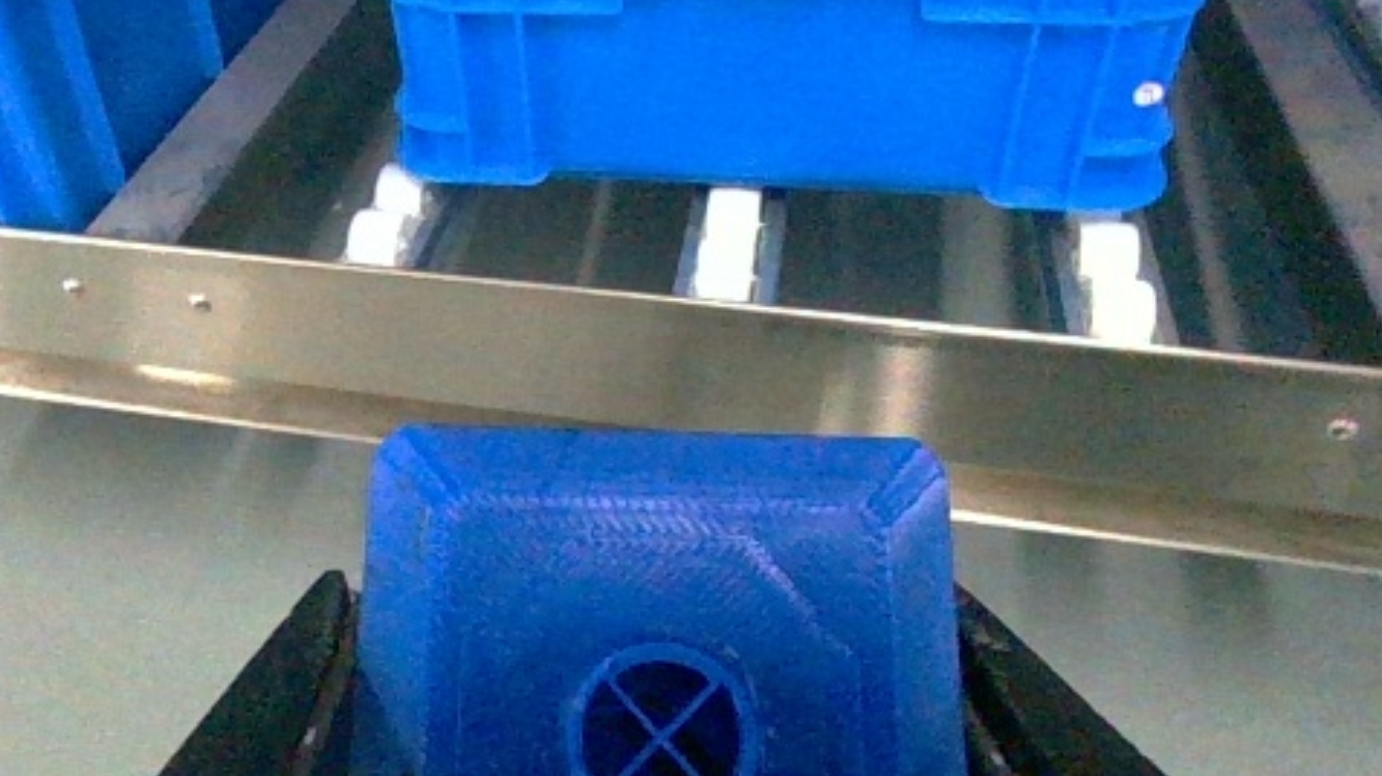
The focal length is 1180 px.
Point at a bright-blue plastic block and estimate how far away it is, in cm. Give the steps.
Position in the image: (659, 736)
Endpoints: (357, 706), (957, 706)
Size in the image = 957 - 357 = 600 px
Physical size ~ 4.1 cm
Distance from the camera = focal length * physical size / size in the image = 1180 * 4.1 / 600 = 8.1 cm
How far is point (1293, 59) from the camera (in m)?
0.556
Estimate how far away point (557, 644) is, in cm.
7.9
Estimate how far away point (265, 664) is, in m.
0.084
